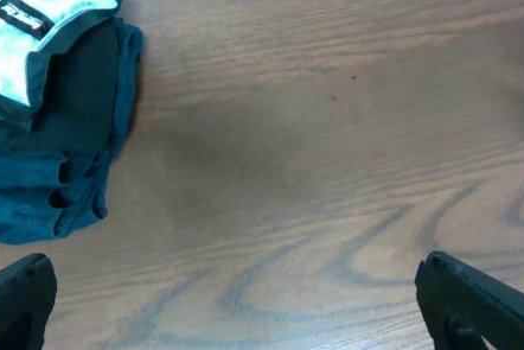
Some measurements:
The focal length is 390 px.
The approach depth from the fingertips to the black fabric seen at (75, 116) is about 0.276 m.
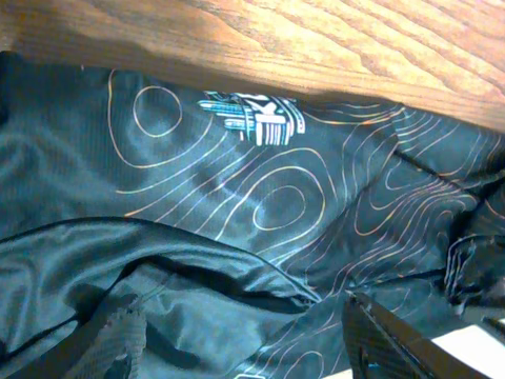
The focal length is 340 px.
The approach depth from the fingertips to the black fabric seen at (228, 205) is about 0.106 m.
